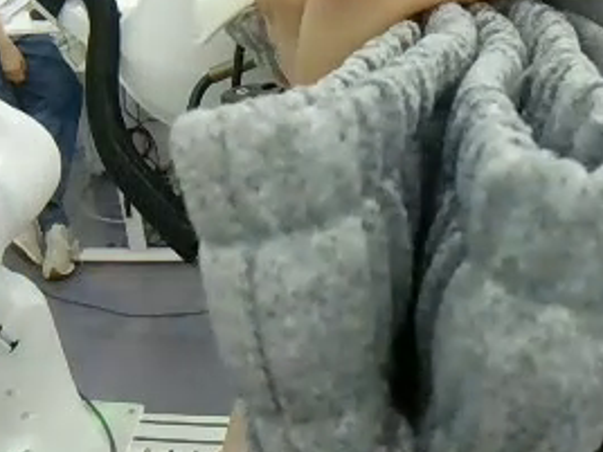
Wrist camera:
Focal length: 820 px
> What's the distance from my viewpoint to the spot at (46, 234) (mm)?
2759
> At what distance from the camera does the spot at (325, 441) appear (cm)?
8.5
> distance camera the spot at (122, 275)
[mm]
2732
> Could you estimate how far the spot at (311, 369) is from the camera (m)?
0.081
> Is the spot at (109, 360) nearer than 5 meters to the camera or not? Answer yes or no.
Yes.
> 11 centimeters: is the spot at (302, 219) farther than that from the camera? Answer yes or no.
No.
